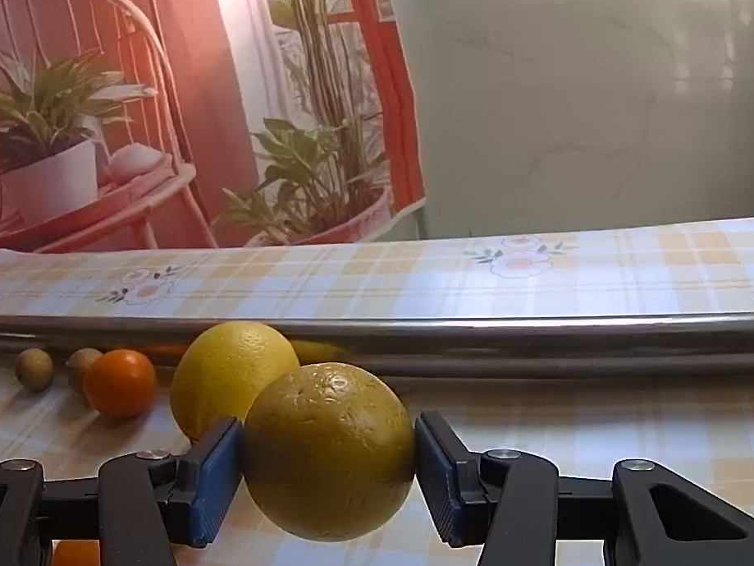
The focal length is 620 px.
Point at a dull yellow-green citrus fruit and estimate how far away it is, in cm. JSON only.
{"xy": [326, 436], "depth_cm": 12.0}
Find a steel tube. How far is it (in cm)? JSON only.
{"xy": [555, 347], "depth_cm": 25.1}
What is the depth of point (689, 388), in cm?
23.1
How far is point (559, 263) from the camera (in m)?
0.36
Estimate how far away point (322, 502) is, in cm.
11.9
